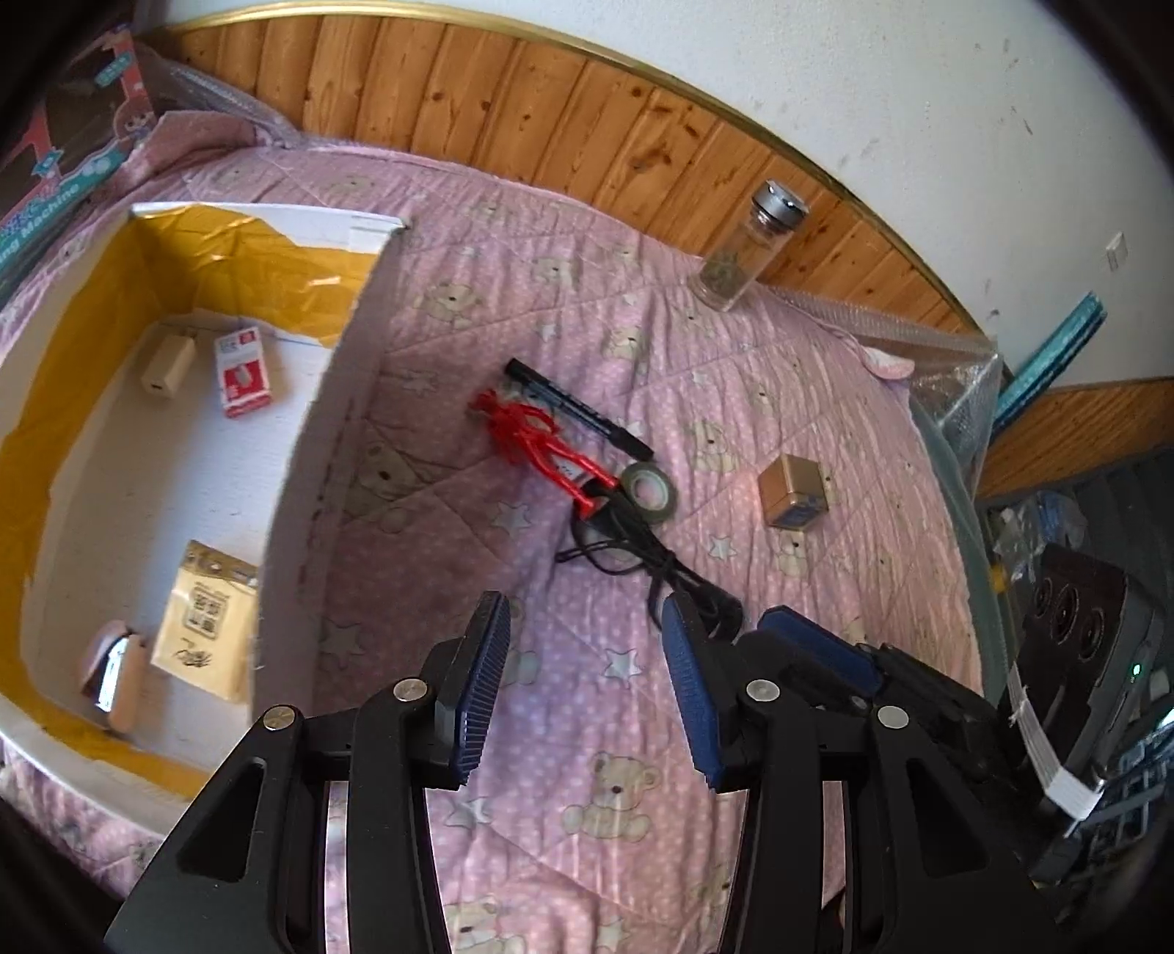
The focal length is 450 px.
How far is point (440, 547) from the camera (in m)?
0.264
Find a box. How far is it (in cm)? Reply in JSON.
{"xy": [345, 412], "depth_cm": 19.6}
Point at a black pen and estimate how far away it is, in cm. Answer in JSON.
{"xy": [573, 408], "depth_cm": 34.7}
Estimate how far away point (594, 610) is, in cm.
28.4
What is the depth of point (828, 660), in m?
0.149
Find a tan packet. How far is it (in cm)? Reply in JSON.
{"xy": [210, 621], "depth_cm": 16.4}
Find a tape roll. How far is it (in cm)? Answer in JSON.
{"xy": [650, 490], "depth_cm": 34.9}
